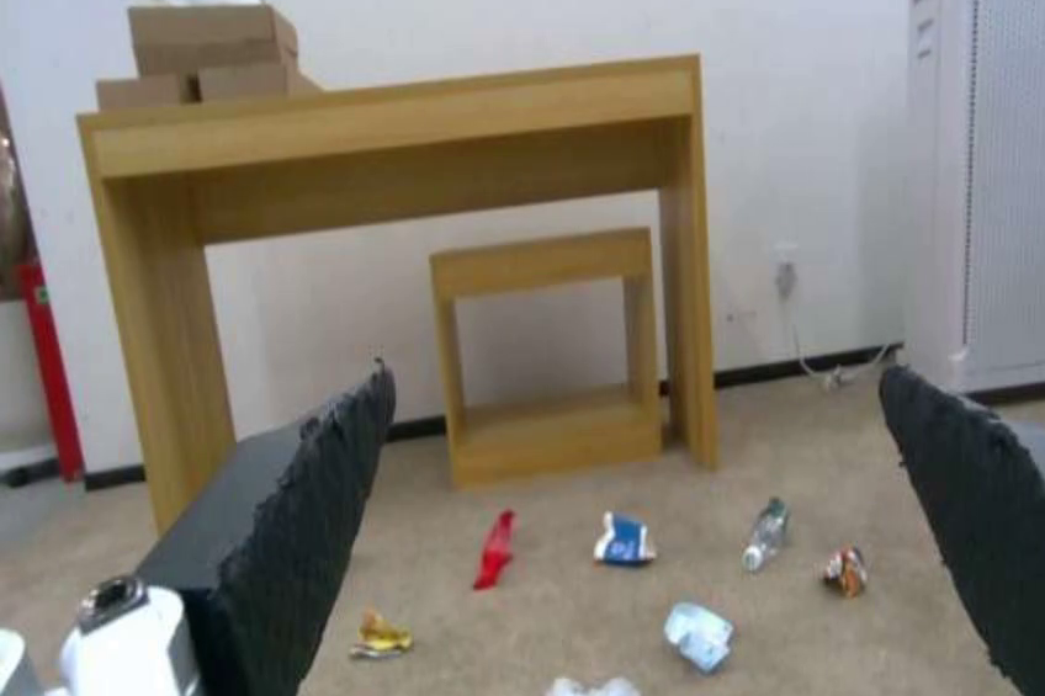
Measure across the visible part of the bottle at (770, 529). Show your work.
Actual size ~ 13.9 cm
Opposite edges: (755, 570), (782, 501)
Size in pixels = sqrt((782 - 755)**2 + (570 - 501)**2) = 74 px
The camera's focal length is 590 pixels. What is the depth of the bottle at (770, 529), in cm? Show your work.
Distance = focal length * actual size / size in pixels = 590 * 13.9 / 74 = 110.8 cm
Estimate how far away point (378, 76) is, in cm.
185.6
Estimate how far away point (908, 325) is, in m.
1.851
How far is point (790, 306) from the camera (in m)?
2.142
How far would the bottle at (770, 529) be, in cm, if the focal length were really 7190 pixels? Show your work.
Distance = focal length * actual size / size in pixels = 7190 * 13.9 / 74 = 1350.6 cm
